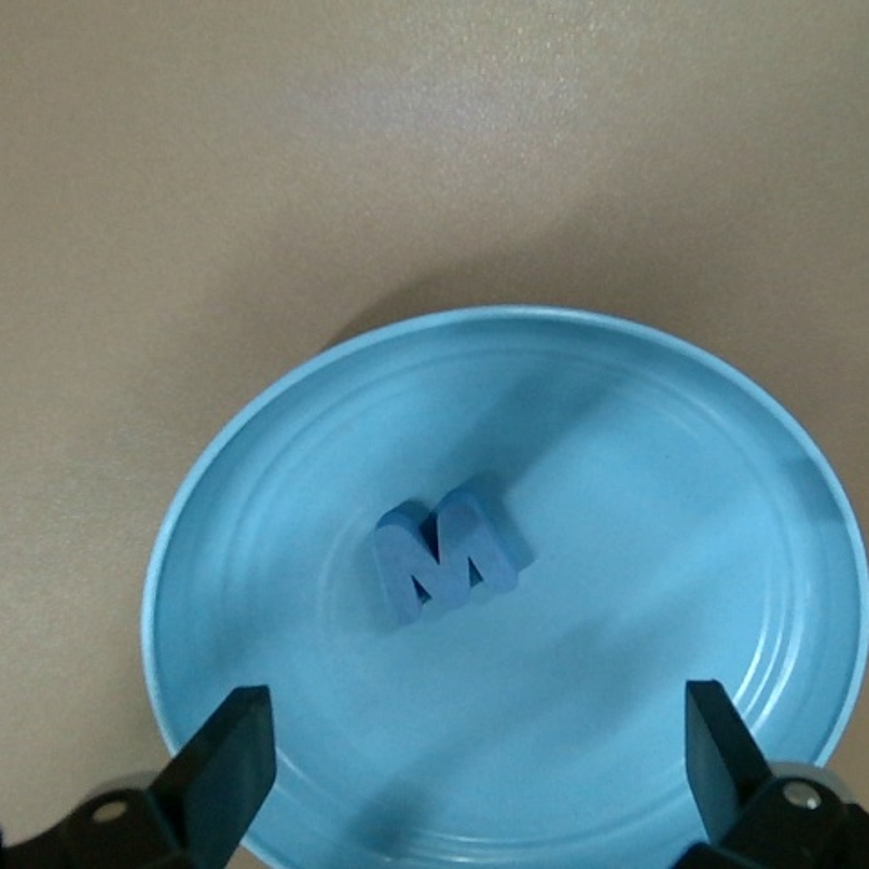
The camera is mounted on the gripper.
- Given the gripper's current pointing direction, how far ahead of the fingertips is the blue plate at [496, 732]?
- 0.054 metres
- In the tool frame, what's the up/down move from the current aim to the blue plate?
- Down: 0.041 metres
